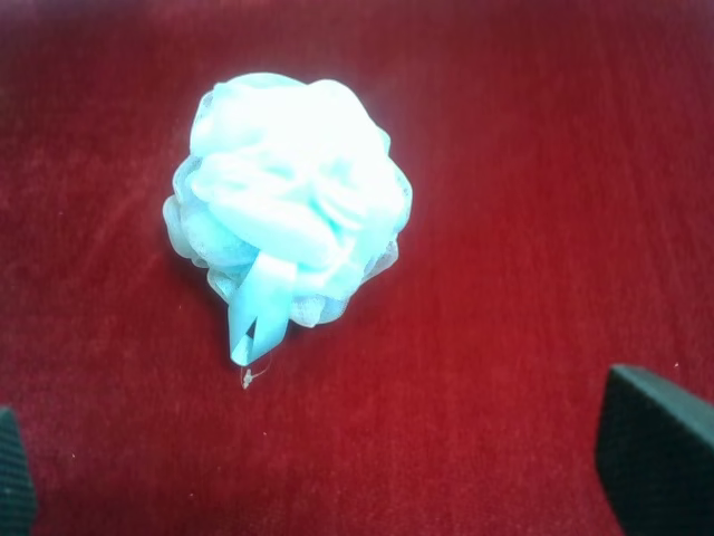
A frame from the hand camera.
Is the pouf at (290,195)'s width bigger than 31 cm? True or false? False
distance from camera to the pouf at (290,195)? 34 cm
